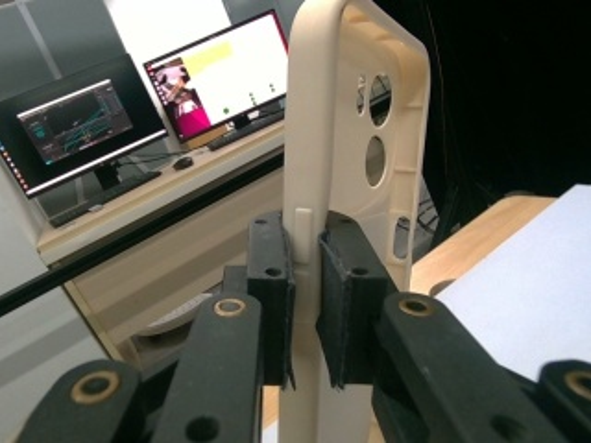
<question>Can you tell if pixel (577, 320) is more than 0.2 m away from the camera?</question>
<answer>Yes</answer>
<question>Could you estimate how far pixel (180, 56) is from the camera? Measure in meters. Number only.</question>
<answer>1.61</answer>
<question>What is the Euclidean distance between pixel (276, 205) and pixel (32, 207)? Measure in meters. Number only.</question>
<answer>0.95</answer>
